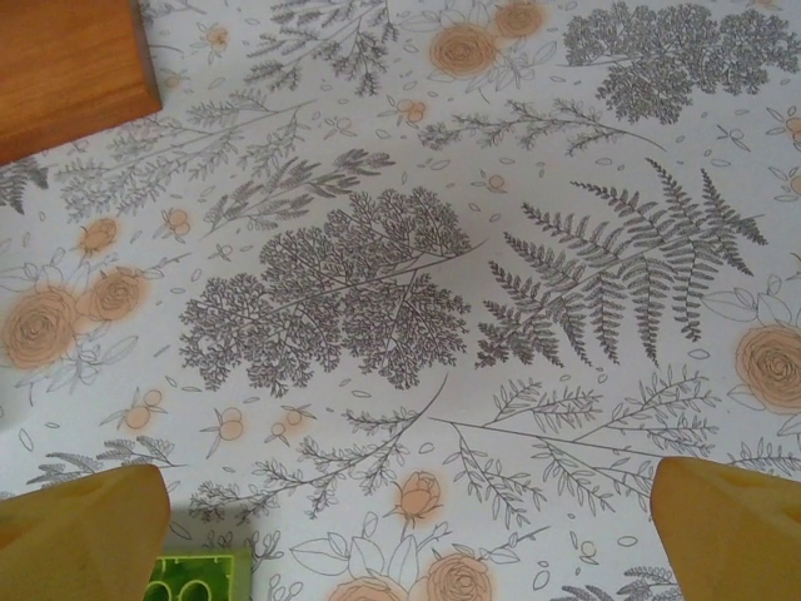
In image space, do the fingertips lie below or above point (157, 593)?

Above

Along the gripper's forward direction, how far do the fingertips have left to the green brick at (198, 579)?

5.7 cm

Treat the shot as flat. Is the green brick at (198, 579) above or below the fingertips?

Below

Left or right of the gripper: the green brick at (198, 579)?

Left

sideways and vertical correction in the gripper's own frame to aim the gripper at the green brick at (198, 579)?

8.2 cm left, then 10.8 cm down

